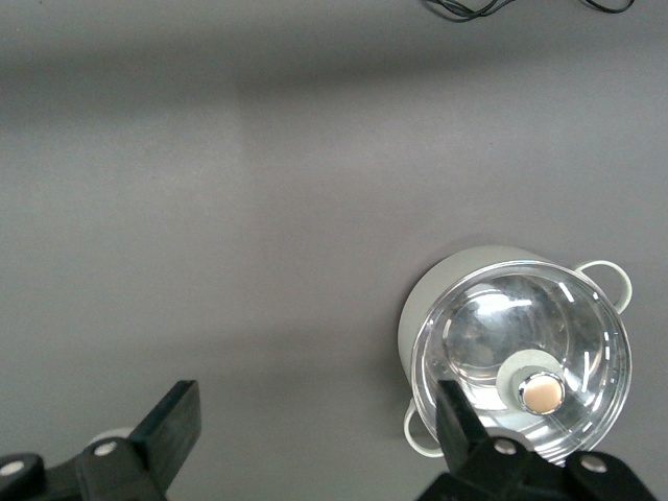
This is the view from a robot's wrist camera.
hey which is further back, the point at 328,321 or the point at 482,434 the point at 328,321
